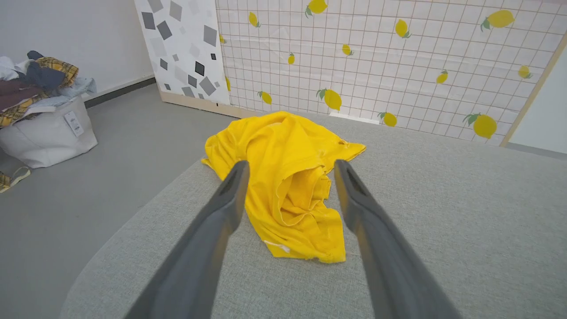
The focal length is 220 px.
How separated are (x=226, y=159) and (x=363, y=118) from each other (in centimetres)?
81.4

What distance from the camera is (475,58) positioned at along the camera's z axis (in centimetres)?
71.1

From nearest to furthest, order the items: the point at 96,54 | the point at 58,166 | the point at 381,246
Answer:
1. the point at 381,246
2. the point at 58,166
3. the point at 96,54

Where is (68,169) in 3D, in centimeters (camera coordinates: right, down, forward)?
(-93.0, 7.9, 92.3)

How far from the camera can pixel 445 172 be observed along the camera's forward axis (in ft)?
1.063

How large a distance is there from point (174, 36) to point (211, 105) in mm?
393

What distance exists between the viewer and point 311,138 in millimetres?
357

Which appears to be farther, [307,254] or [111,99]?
[111,99]

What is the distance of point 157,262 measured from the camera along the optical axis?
8.93 inches

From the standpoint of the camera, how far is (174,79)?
4.247ft

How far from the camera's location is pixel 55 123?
0.862 meters

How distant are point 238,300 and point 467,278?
0.721 ft

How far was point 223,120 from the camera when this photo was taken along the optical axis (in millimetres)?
1257

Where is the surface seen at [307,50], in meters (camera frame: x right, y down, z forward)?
(0.108, -0.427, 0.921)

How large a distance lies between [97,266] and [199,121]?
1117 millimetres

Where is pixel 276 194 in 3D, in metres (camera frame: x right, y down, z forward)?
(-0.005, 0.043, 0.219)

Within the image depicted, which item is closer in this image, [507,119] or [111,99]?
[507,119]

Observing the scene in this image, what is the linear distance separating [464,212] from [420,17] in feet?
2.426

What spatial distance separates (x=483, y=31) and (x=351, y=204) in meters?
0.929

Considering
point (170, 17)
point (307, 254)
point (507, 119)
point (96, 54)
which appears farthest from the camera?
point (96, 54)

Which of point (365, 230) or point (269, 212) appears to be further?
point (269, 212)

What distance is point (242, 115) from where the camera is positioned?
1.220 metres

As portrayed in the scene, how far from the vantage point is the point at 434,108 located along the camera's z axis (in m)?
0.843
